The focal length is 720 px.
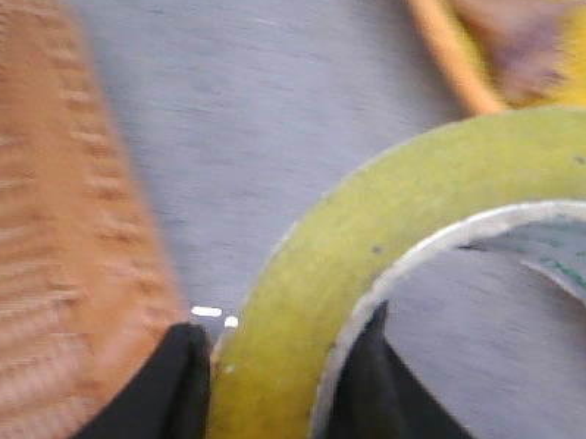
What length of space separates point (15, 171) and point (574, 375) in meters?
0.28

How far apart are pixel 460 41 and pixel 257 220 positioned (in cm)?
13.1

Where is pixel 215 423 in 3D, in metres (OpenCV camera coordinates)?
(-0.012, 0.030, 0.107)

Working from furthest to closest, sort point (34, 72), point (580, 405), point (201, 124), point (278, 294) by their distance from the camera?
point (201, 124), point (34, 72), point (580, 405), point (278, 294)

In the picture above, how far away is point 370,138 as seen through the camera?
39.2 cm

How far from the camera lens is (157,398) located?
0.09 m

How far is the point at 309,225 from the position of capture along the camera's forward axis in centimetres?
11.0

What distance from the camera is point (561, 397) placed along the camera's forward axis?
32.7 centimetres

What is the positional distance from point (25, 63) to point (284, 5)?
0.16 meters

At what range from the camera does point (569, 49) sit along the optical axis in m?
0.43

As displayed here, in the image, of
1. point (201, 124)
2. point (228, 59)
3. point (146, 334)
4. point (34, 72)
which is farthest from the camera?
point (228, 59)

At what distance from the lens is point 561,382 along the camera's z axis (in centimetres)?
33.1

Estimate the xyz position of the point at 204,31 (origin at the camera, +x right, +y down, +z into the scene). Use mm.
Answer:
(-52, -110, 422)

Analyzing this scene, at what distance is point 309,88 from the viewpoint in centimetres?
40.6

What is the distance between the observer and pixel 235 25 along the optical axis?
1.397 feet

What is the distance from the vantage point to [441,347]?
13.13 inches

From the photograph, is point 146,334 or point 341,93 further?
point 341,93

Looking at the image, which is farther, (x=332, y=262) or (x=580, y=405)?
(x=580, y=405)

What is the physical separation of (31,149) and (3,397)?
12.3cm

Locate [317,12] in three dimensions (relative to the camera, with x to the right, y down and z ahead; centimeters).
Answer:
(1.5, -12.6, 43.8)

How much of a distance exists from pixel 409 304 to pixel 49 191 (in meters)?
0.18

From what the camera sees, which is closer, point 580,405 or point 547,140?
point 547,140

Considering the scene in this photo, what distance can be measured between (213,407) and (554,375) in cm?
26.3
